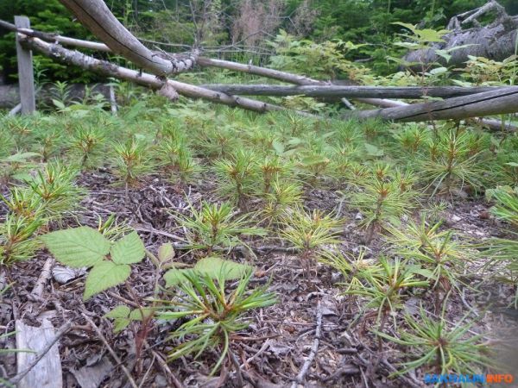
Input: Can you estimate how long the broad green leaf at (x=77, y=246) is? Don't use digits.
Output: eight centimetres
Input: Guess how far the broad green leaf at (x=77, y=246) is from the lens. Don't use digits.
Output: fifty-three centimetres
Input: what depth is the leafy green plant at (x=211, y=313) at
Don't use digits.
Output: forty-nine centimetres
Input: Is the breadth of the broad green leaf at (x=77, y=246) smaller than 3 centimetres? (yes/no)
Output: no
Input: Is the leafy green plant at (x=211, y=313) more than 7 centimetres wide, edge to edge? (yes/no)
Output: yes
